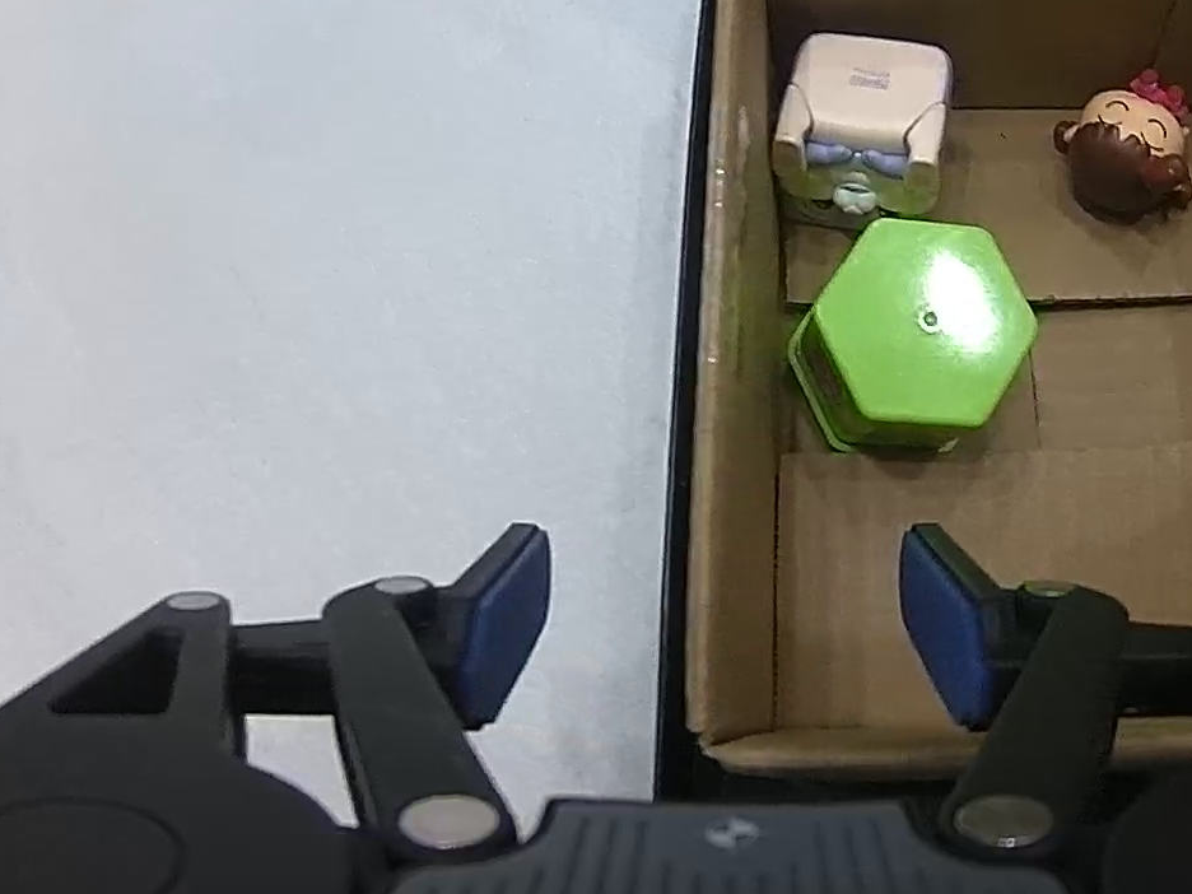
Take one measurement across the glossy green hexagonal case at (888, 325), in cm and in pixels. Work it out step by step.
Real span ≈ 4.7 cm
Edges: (825, 284), (1003, 400)
Span in the image = √((1003 - 825)² + (400 - 284)²) = 212 px
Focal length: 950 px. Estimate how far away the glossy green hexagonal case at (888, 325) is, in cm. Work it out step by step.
Depth = focal length × real span / span in the image = 950 × 4.7 / 212 = 21.1 cm
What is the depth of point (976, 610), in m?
0.102
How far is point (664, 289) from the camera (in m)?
0.282
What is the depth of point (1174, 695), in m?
0.086
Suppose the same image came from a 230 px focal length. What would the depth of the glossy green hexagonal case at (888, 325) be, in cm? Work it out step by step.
Depth = focal length × real span / span in the image = 230 × 4.7 / 212 = 5.1 cm
